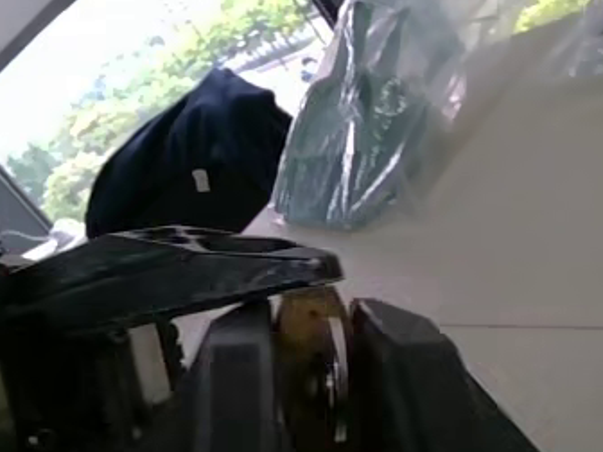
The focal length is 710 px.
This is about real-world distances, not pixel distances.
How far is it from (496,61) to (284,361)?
1.771 feet

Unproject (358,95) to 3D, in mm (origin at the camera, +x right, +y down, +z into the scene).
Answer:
(43, -100, 562)

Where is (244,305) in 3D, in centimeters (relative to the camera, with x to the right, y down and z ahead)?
(-0.8, 1.1, 9.7)

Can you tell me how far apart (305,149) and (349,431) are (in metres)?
0.511

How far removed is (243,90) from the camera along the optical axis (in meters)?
1.015

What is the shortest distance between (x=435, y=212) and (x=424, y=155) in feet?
0.256

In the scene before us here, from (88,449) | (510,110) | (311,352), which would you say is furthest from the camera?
(510,110)

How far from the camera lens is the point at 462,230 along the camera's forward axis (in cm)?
45.2

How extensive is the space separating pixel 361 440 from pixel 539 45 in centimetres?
55.3

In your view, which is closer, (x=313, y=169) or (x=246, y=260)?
(x=246, y=260)

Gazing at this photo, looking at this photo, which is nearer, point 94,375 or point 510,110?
point 94,375

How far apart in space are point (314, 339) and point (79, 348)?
65 mm

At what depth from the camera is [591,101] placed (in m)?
0.473

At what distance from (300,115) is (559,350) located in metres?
0.356

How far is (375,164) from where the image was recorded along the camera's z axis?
1.766ft

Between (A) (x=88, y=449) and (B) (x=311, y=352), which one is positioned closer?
(B) (x=311, y=352)

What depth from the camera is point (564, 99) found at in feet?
1.634

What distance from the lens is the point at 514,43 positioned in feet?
1.934

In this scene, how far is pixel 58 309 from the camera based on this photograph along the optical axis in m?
0.129

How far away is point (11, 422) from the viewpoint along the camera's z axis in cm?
13.4

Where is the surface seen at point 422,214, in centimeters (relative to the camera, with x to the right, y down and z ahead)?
(8.4, -0.8, 50.1)

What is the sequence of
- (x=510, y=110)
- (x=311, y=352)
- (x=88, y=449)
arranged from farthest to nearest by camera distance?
(x=510, y=110) → (x=88, y=449) → (x=311, y=352)

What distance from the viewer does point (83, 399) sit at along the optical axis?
0.137 metres
